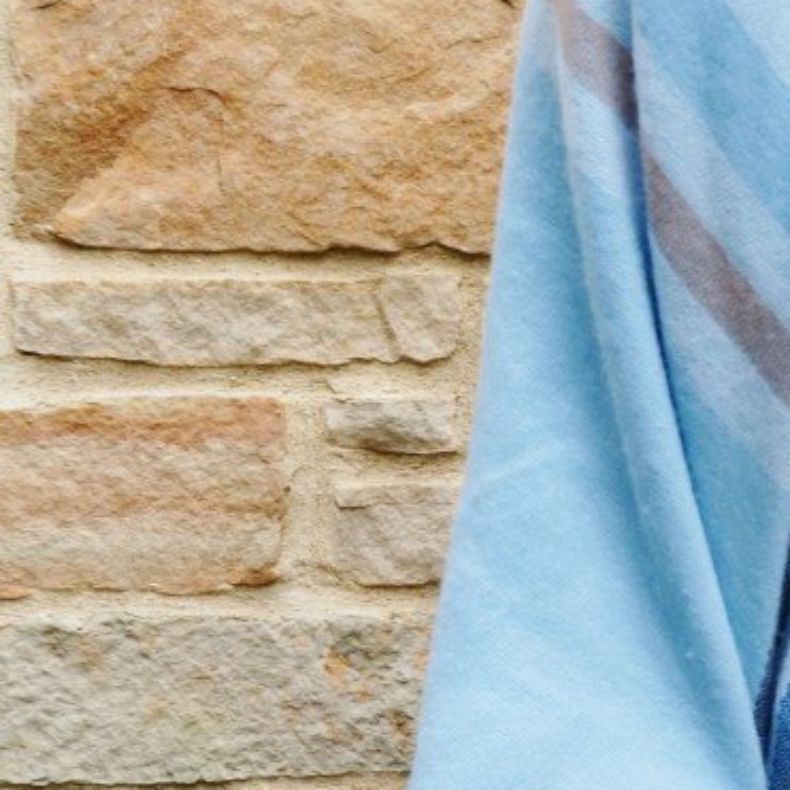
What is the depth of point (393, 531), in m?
2.001
